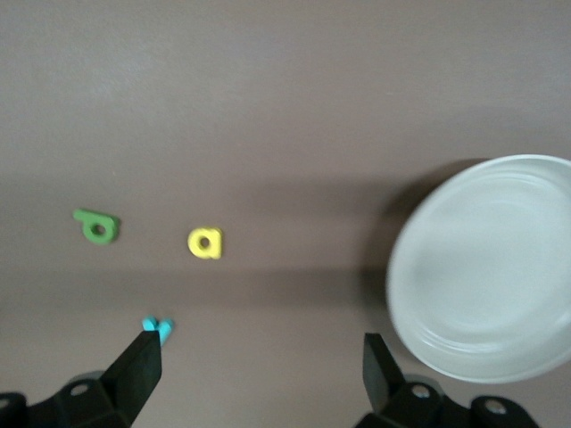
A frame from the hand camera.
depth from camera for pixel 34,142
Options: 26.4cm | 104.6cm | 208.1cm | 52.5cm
26.4cm
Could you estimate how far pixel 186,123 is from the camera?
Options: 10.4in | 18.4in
10.4in
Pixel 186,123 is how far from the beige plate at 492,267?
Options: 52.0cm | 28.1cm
28.1cm
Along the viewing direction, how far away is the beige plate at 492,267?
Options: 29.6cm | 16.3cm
29.6cm
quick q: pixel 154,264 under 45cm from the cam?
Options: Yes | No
Yes
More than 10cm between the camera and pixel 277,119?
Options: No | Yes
Yes
